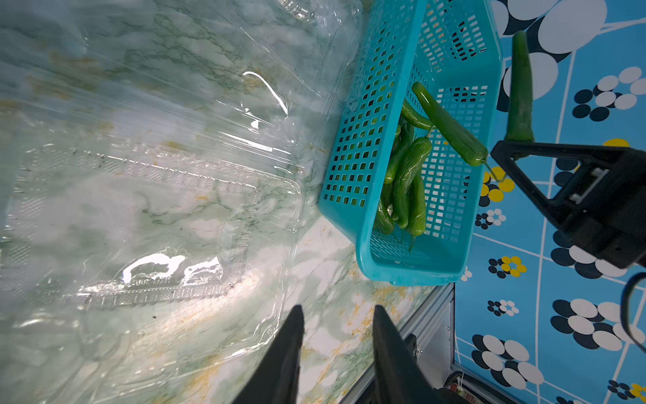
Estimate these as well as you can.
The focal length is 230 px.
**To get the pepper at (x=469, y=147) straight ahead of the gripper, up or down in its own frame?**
up

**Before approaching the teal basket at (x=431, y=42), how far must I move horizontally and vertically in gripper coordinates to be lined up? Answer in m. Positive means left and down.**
[-0.159, -0.121]

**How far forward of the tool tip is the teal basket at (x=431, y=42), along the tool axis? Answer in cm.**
36.6

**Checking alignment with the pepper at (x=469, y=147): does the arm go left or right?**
right

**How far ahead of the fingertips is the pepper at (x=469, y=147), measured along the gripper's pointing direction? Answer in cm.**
16.0

